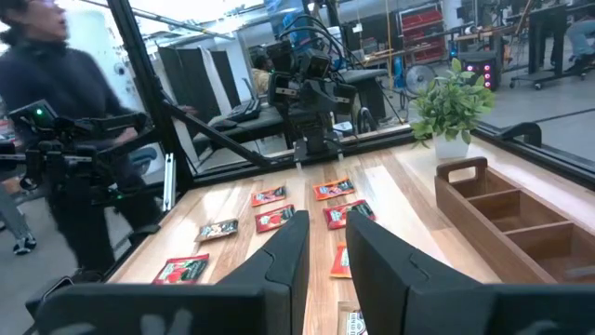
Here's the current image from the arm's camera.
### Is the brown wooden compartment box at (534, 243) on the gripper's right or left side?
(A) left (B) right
B

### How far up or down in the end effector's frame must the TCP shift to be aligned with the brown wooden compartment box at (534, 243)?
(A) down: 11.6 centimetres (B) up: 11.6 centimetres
A

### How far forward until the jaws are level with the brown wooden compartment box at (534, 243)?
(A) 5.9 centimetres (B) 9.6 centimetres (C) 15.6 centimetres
C

